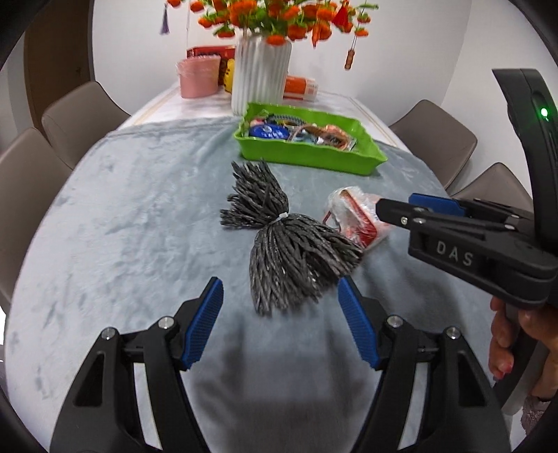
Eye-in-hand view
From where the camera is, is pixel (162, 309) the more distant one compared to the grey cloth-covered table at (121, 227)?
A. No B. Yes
A.
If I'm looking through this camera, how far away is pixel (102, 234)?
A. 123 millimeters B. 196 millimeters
B.
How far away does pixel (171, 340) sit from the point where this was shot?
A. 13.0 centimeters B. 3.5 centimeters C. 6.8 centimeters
C.
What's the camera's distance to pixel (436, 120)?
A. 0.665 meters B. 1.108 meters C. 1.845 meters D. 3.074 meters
A.
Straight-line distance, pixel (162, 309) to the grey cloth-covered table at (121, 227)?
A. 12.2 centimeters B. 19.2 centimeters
A.
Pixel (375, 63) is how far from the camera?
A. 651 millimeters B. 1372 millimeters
A.
